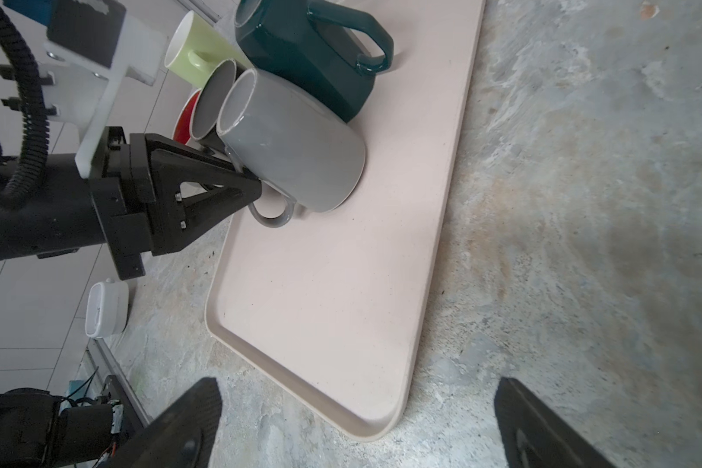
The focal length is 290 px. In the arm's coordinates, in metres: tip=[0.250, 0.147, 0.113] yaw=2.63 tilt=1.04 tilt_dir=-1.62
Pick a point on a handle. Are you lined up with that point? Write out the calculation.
Handle: pixel (331, 13)
Going straight down, the gripper lands at: (466, 379)
Offset right in the image ≈ -0.040 m
Offset up in the image ≈ 0.238 m
Image right, in the arm's axes = (cos(yaw), sin(yaw)) = (cos(2.63), sin(2.63)) = (-0.872, 0.490)
Image up, in the arm's axes = (-sin(yaw), cos(yaw)) = (-0.490, -0.872)
Move = offset right * image right + offset up * image up = -0.040 * (-0.872, 0.490) + 0.238 * (-0.490, -0.872) = (-0.082, -0.227) m
Goal = tip + move = (0.250, 0.147) + (-0.082, -0.227) = (0.168, -0.080) m
Distance to move = sqrt((-0.082)^2 + (-0.227)^2) = 0.241 m
Lined up (within 0.02 m)? 0.241 >= 0.02, so no
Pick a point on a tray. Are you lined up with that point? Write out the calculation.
Tray: pixel (319, 290)
Going straight down, the gripper lands at: (466, 379)
Offset right in the image ≈ -0.120 m
Offset up in the image ≈ 0.062 m
Image right, in the arm's axes = (cos(yaw), sin(yaw)) = (cos(2.63), sin(2.63)) = (-0.872, 0.490)
Image up, in the arm's axes = (-sin(yaw), cos(yaw)) = (-0.490, -0.872)
Move = offset right * image right + offset up * image up = -0.120 * (-0.872, 0.490) + 0.062 * (-0.490, -0.872) = (0.074, -0.113) m
Goal = tip + move = (0.250, 0.147) + (0.074, -0.113) = (0.324, 0.034) m
Distance to move = sqrt(0.074^2 + (-0.113)^2) = 0.135 m
Lined up (within 0.02 m)? 0.135 >= 0.02, so no
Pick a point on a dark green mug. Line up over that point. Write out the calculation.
Dark green mug: pixel (293, 38)
Going straight down, the gripper lands at: (466, 379)
Offset right in the image ≈ -0.071 m
Offset up in the image ≈ 0.227 m
Image right, in the arm's axes = (cos(yaw), sin(yaw)) = (cos(2.63), sin(2.63)) = (-0.872, 0.490)
Image up, in the arm's axes = (-sin(yaw), cos(yaw)) = (-0.490, -0.872)
Move = offset right * image right + offset up * image up = -0.071 * (-0.872, 0.490) + 0.227 * (-0.490, -0.872) = (-0.049, -0.233) m
Goal = tip + move = (0.250, 0.147) + (-0.049, -0.233) = (0.201, -0.086) m
Distance to move = sqrt((-0.049)^2 + (-0.233)^2) = 0.238 m
Lined up before the move (within 0.02 m)? 0.238 >= 0.02, so no
